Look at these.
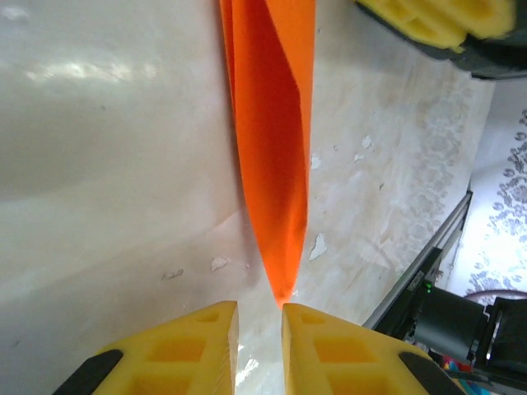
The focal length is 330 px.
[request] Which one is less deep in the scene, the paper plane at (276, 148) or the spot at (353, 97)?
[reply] The paper plane at (276, 148)
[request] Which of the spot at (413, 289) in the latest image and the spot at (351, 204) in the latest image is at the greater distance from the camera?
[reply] The spot at (413, 289) in the latest image
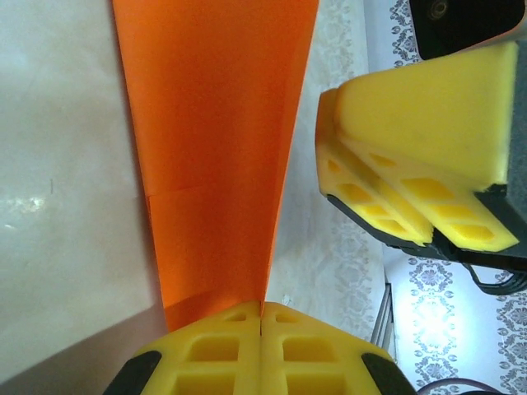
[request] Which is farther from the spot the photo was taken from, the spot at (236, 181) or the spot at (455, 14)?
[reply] The spot at (455, 14)
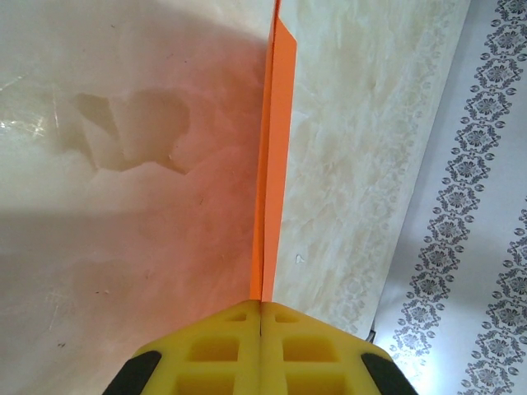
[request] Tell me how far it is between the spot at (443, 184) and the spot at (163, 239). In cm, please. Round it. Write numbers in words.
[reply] Sixty-four centimetres
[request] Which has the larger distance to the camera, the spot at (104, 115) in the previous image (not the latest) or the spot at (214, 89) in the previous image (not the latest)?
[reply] The spot at (214, 89) in the previous image (not the latest)
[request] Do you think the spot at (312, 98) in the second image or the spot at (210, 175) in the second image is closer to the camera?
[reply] The spot at (210, 175) in the second image
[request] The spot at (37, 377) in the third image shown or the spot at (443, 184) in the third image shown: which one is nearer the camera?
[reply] The spot at (37, 377) in the third image shown
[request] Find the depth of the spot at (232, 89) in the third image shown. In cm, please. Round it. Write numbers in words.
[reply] Thirteen centimetres
